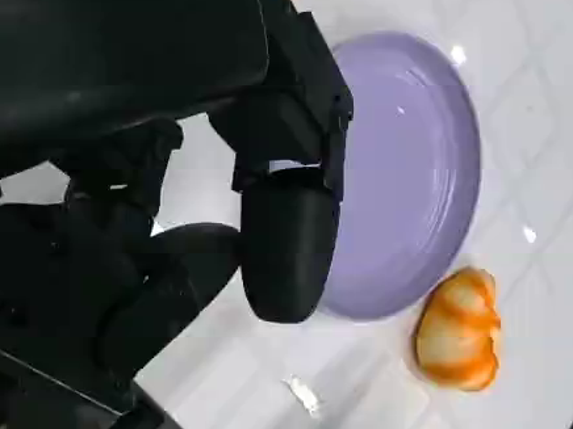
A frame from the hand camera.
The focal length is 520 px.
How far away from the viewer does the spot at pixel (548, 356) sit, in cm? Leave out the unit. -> 57.2
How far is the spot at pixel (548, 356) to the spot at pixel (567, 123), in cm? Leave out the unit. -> 25.3
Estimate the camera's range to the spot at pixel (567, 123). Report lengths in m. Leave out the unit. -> 0.522
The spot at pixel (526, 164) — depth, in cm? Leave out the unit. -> 49.2
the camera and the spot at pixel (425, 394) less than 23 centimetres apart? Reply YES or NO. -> NO
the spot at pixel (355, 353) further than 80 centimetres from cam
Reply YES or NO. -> NO
